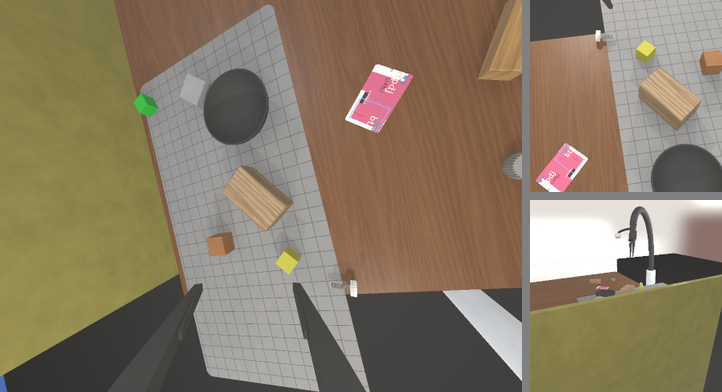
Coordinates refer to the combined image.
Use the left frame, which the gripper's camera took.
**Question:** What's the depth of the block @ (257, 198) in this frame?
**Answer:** 12.9 inches

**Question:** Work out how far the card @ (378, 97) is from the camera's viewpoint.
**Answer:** 11.8 inches

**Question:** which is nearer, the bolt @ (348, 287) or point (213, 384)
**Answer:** the bolt @ (348, 287)

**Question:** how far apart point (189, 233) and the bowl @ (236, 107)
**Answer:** 11.3 inches

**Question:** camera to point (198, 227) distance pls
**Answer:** 17.6 inches

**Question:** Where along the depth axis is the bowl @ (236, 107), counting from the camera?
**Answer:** 15.2 inches

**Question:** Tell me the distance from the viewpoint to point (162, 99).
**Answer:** 18.0 inches

